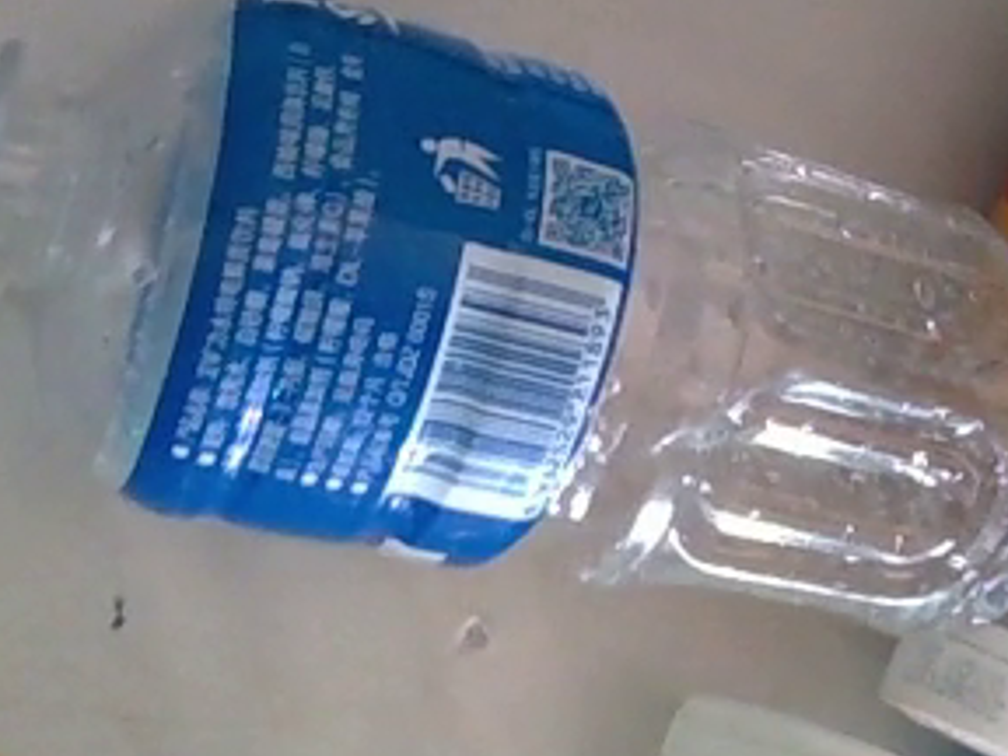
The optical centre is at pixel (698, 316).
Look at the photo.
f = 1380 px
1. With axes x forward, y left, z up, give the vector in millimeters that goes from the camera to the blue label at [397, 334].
141, 31, -2
